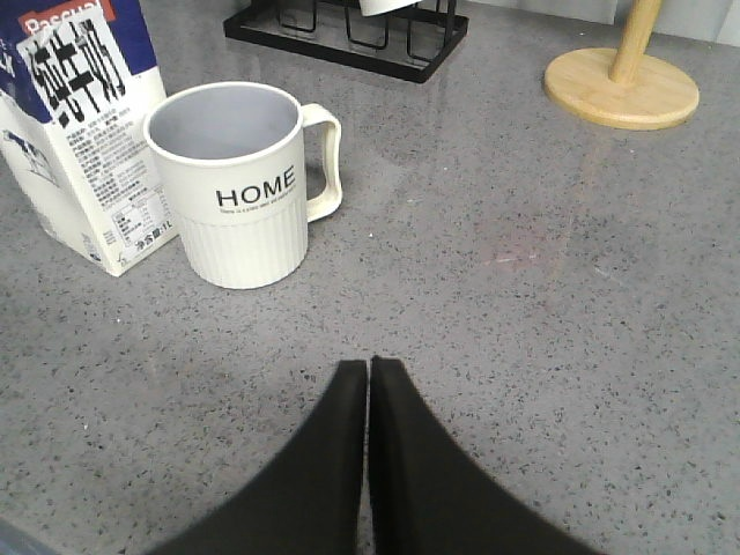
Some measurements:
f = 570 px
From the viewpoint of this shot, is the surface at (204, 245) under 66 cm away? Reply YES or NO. YES
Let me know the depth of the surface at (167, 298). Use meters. 0.339 m
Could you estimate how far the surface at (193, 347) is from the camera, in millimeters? 315 mm
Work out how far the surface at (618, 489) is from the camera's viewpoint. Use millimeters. 263 mm
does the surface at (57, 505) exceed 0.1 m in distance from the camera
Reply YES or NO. YES
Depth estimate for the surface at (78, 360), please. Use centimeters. 30.7 cm
